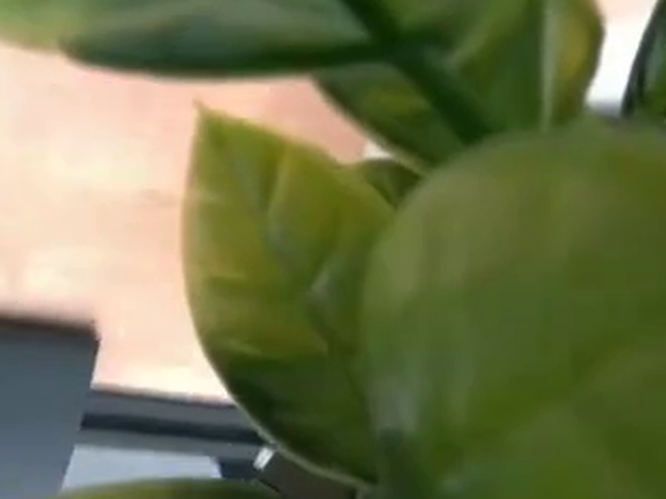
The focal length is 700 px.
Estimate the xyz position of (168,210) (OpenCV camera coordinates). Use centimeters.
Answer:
(-3.6, -0.8, 14.9)

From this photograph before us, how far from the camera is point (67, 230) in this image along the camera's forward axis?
14.3cm

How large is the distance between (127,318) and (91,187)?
1.39 inches

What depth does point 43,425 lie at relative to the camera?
0.526 ft

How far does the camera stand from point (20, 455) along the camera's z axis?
0.530ft

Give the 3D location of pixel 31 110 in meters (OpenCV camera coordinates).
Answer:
(-0.056, -0.026, 0.127)

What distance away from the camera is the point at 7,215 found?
137 mm

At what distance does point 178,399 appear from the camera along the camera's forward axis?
0.18m

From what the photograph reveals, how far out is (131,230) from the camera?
14.8 centimetres

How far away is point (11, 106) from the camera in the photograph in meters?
0.13

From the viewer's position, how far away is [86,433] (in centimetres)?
17.2

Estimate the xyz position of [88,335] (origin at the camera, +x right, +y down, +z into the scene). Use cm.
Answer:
(-5.7, 2.0, 15.6)

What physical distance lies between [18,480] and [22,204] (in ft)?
0.25

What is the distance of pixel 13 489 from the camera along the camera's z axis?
6.56 inches
